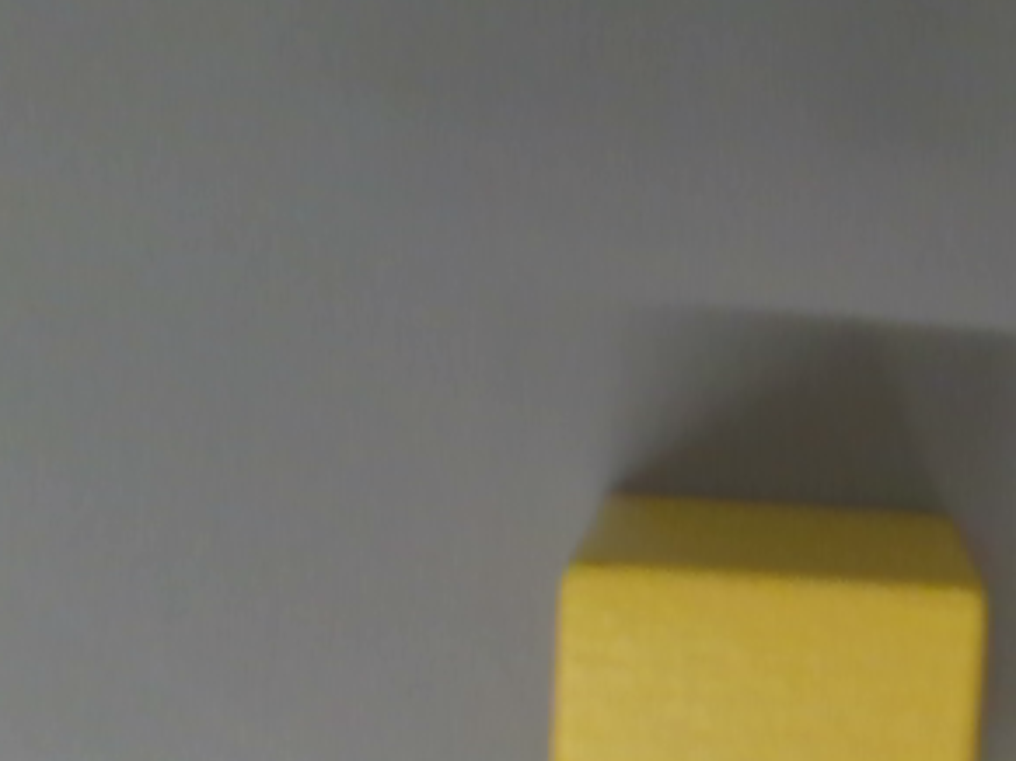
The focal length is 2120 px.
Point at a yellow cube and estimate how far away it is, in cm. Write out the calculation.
Pixel: (766, 665)
Edges: (556, 729), (971, 754)
Apparent size = √((971 - 556)² + (754 - 729)²) = 416 px
True size ≈ 4.2 cm
Distance from the camera = focal length · true size / apparent size = 2120 · 4.2 / 416 = 21.4 cm
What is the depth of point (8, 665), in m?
0.259
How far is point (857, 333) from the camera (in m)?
0.253
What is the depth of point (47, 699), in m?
0.260
